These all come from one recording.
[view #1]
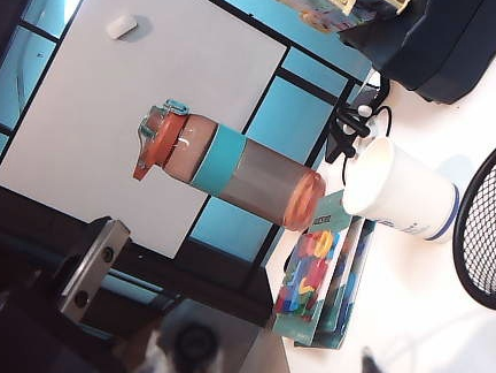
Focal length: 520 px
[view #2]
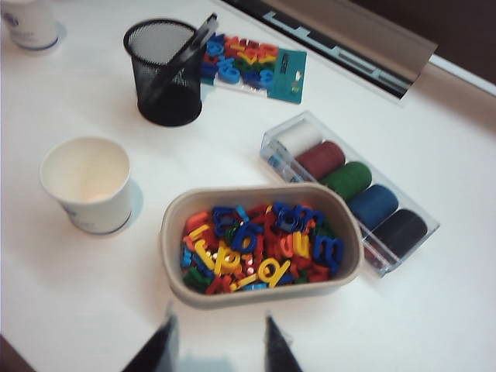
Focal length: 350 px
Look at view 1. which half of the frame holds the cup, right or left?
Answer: right
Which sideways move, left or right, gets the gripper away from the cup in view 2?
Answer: right
